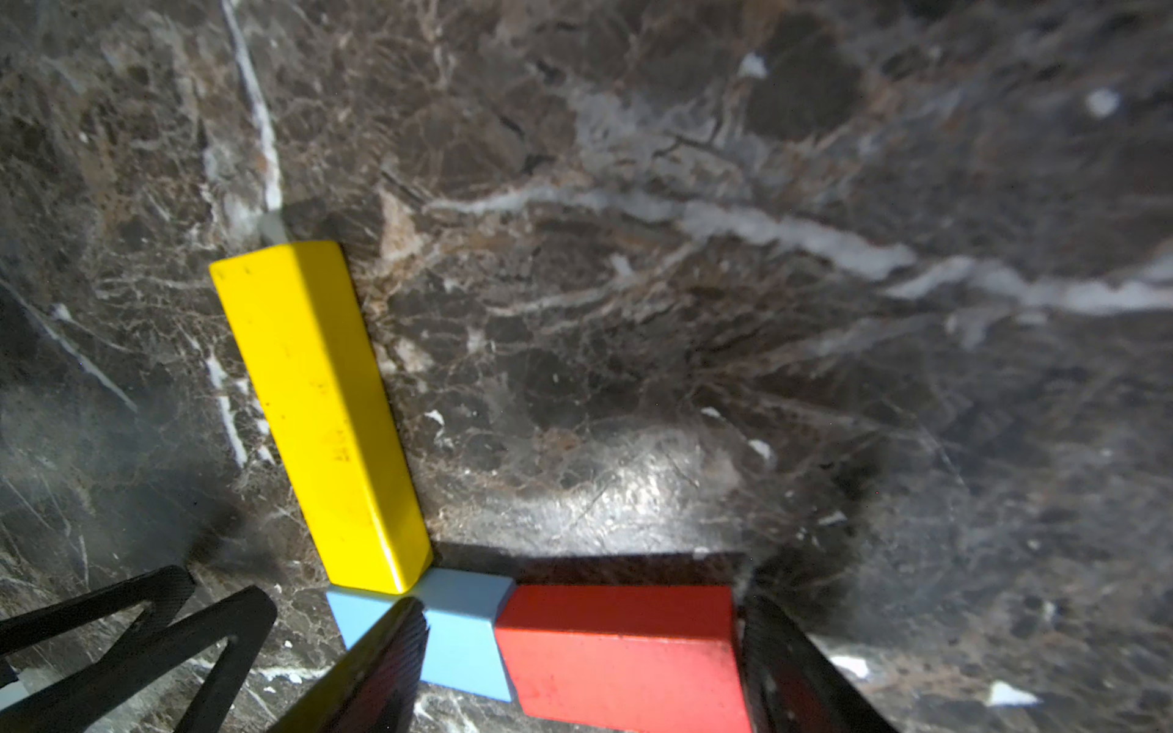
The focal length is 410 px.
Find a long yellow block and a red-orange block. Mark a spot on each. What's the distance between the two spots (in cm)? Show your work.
Long yellow block: pixel (287, 291), depth ≈ 9.4 cm
Red-orange block: pixel (616, 658), depth ≈ 9.7 cm
Difference across the image ≈ 11.0 cm
Depth difference = 9.7 - 9.4 = 0.3 cm
Total distance = sqrt(difference across the image^2 + depth difference^2) = sqrt(11.0^2 + 0.3^2) = 11.0 cm
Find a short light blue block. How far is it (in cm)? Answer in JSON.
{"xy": [462, 599], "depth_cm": 11.4}
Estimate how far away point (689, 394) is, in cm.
8.6
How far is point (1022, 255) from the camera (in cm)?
6.2
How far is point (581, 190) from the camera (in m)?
0.080
